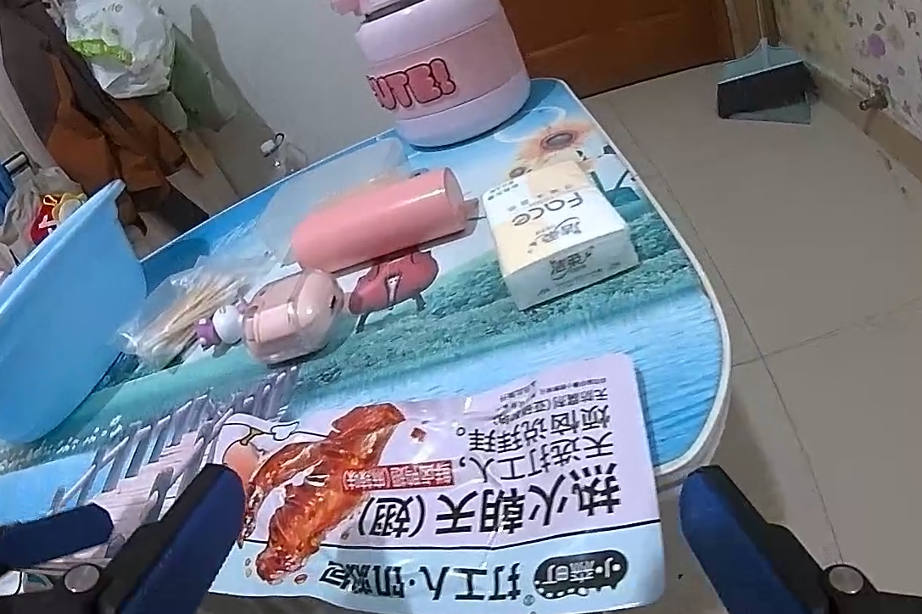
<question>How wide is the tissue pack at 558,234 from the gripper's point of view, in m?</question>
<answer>The breadth of the tissue pack at 558,234 is about 0.047 meters.</answer>
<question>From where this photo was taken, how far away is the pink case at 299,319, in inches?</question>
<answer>From the viewpoint of this photo, the pink case at 299,319 is 8.3 inches away.</answer>
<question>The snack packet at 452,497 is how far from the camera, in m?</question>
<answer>From where the picture was taken, the snack packet at 452,497 is about 0.142 meters away.</answer>
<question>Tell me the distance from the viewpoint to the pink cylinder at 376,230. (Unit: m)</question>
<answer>Relative to the camera, the pink cylinder at 376,230 sits at a depth of 0.247 meters.</answer>
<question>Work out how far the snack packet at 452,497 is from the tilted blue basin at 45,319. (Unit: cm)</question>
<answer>The estimated distance from the tilted blue basin at 45,319 to the snack packet at 452,497 is 28.8 centimeters.</answer>
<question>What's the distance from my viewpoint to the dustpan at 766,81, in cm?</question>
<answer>In camera coordinates, the dustpan at 766,81 has a depth of 111.1 centimeters.</answer>
